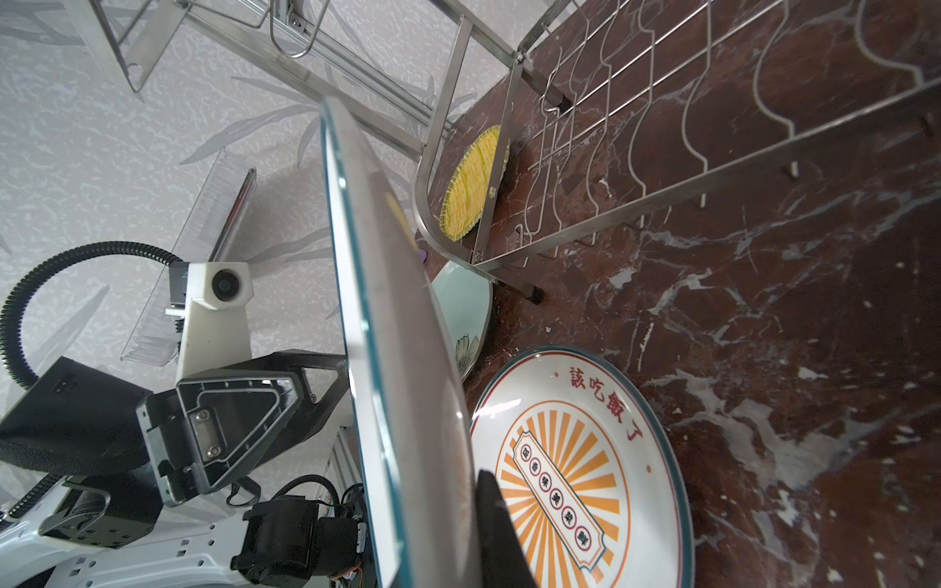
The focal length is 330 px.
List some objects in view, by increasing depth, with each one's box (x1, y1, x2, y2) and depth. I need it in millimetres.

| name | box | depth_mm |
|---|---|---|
| metal wire dish rack | [415, 0, 941, 296] | 342 |
| yellow woven basket | [440, 125, 509, 242] | 554 |

